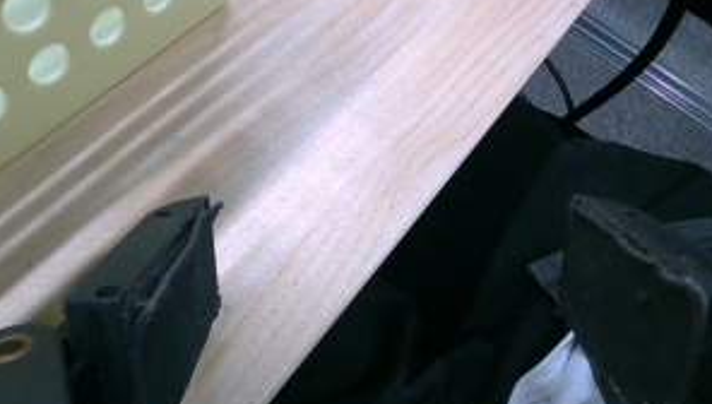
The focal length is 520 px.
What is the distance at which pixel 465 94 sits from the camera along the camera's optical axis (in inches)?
6.17

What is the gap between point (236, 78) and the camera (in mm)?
141

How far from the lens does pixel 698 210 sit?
27.7cm

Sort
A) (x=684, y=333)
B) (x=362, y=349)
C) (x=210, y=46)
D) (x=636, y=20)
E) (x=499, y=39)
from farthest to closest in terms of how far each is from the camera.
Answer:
(x=636, y=20), (x=362, y=349), (x=499, y=39), (x=210, y=46), (x=684, y=333)

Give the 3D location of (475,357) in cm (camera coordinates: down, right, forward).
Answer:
(7.2, 5.5, 24.3)

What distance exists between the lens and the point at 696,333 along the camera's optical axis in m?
0.066

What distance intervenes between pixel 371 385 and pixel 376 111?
11.0cm

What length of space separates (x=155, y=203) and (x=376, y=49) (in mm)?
79

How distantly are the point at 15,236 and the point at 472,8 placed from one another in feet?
0.487

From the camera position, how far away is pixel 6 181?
11.4 cm

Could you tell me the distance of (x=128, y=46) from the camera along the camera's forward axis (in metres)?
0.124

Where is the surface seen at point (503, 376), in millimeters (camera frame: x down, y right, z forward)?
(73, 62, 221)

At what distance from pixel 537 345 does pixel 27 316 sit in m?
0.193

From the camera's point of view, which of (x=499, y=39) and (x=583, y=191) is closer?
(x=499, y=39)

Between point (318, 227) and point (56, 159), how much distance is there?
0.063m

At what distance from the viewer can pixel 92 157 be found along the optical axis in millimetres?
122

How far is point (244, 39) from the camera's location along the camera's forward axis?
147mm

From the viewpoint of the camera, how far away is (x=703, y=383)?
2.64 inches

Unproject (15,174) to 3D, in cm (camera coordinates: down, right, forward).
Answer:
(-0.6, -7.6, 11.5)

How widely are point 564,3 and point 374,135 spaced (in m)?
0.099

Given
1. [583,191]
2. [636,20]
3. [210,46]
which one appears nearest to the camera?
[210,46]

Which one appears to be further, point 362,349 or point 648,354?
point 362,349

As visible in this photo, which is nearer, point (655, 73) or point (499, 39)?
point (499, 39)
